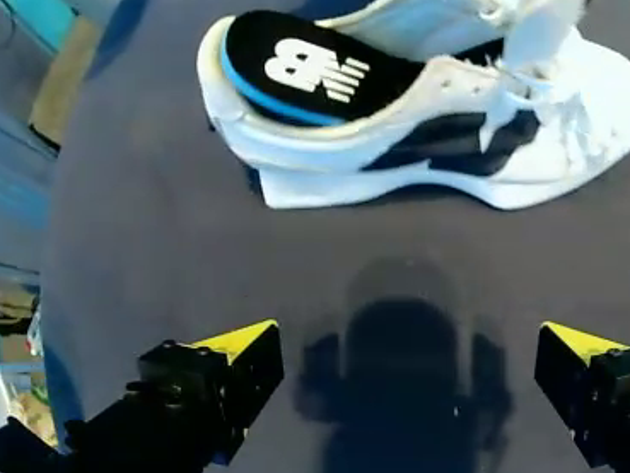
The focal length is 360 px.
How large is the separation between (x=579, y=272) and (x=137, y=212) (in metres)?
0.34

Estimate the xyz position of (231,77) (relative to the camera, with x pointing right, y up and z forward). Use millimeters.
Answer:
(-37, 63, 135)

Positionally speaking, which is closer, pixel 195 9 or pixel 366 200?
pixel 366 200

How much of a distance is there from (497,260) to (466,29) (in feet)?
0.47

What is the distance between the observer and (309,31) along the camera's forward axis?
0.16 m

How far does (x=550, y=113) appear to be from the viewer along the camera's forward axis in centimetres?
14.8

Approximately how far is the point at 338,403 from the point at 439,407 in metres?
0.06

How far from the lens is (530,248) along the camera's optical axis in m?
0.20

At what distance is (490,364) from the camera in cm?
19.7

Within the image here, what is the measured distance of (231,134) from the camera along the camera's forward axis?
17.3 centimetres

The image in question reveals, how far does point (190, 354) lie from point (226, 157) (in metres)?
0.21

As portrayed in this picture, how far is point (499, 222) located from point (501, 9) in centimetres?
13.4

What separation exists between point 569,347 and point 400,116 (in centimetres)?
11.0

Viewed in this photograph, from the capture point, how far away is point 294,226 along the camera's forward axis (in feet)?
0.80

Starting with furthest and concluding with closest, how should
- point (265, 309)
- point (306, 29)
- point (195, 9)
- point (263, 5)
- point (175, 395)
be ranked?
point (195, 9) → point (263, 5) → point (265, 309) → point (306, 29) → point (175, 395)

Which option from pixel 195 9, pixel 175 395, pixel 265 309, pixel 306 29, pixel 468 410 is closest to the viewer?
pixel 175 395

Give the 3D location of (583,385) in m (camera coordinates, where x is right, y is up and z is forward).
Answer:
(0.062, -0.039, 0.064)

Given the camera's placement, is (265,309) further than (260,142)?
Yes

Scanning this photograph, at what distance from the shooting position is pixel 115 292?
0.27 meters

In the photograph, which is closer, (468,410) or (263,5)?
(468,410)

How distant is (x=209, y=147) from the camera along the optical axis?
27.3 centimetres

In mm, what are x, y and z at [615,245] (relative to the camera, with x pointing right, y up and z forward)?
(203, -12, 184)

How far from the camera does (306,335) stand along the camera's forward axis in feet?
0.75
